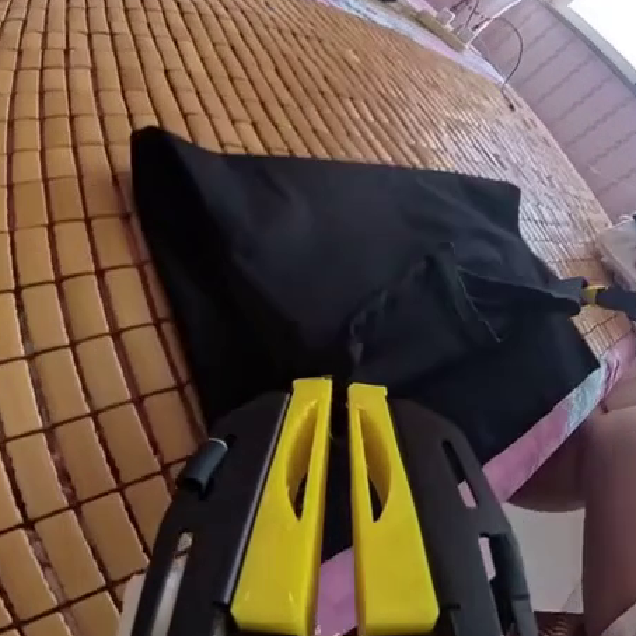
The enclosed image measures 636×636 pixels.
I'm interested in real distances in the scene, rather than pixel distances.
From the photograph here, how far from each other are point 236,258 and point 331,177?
0.601ft

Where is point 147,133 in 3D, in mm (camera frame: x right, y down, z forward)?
(-128, -141, 269)

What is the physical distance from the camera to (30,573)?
0.464 feet

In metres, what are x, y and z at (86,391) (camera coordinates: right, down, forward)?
(-0.137, 0.039, 0.207)

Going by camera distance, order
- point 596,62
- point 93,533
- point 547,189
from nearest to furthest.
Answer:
point 93,533 < point 547,189 < point 596,62

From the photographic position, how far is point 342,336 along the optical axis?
0.303 metres

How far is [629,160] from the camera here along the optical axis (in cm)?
141.5

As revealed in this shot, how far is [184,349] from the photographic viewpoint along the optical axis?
0.812ft

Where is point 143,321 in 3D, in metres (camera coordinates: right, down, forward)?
(-0.113, 0.000, 0.243)

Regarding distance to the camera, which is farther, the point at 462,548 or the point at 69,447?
the point at 69,447

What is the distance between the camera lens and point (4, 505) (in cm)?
15.3

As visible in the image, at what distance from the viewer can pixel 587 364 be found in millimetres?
492

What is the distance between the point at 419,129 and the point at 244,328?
52.0 cm

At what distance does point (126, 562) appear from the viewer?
16.8cm

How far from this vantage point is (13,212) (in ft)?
0.758

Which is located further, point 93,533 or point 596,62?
point 596,62

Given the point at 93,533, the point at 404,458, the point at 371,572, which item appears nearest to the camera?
the point at 371,572

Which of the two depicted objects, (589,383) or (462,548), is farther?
(589,383)

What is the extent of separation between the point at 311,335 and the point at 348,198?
0.179m

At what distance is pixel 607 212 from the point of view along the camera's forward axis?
1544 mm

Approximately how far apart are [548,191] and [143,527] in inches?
40.38

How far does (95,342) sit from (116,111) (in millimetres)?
242

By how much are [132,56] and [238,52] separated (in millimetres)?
156
